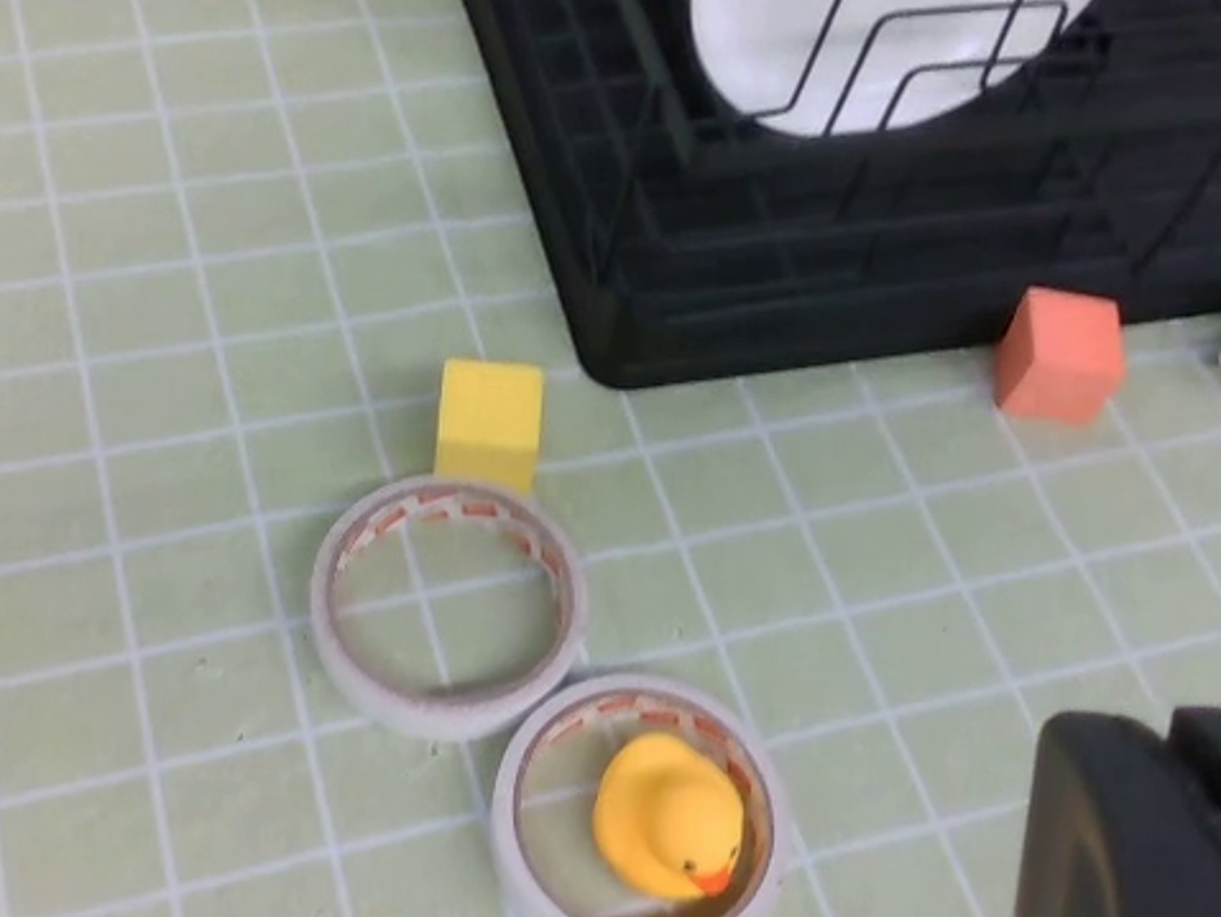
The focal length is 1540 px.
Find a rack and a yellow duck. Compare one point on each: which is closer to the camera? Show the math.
Rack: at (1178, 159), depth ≈ 68.0 cm
Yellow duck: at (667, 823), depth ≈ 46.6 cm
Depths: 46.6 < 68.0
Answer: yellow duck
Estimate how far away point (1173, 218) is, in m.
0.633
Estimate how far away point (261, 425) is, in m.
0.573
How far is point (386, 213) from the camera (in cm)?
64.1
